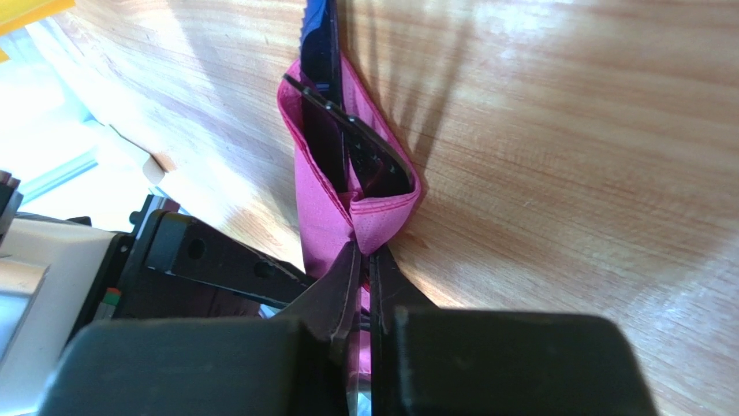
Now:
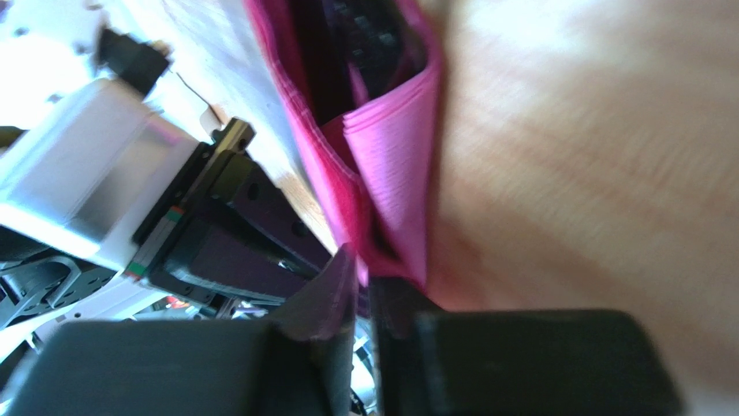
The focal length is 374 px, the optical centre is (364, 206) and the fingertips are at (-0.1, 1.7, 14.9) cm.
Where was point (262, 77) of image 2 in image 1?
[219, 124]
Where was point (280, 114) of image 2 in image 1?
[242, 154]
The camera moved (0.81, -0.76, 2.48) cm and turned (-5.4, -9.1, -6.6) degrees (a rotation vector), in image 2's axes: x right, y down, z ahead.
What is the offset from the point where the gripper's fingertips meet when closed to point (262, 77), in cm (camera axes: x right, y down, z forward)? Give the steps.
Same point in image 1: (219, 124)
Lens distortion: small
Corrected for the turn = (219, 124) rotated by (5.4, 9.1, 6.6) degrees = (293, 78)
Shift in x = 293 − 262 = 31 px
Pixels from centre = 293 − 364 = -71 px
Depth = (focal length × move right − pixels from centre × move ahead) ÷ shift = (374 × 0.81 − (-71) × 2.48) ÷ 31 = (302.94 − (-176.08)) ÷ 31 = 479.02 ÷ 31 = 15.5 cm
Right of the camera = (x − centre x) × depth ÷ focal length = (262 − 364) × 15.5 ÷ 374 = -4.2 cm
Down from the camera = (y − centre y) × depth ÷ focal length = (77 − 206) × 15.5 ÷ 374 = -5.3 cm
From the fingertips = (right, down, depth) − fingertips = (-4.2, -5.3, 15.5) − (-0.1, 1.7, 14.9) = (-4.1, -7.0, 0.6) cm
If I closed now, would that point be between the fingertips? no
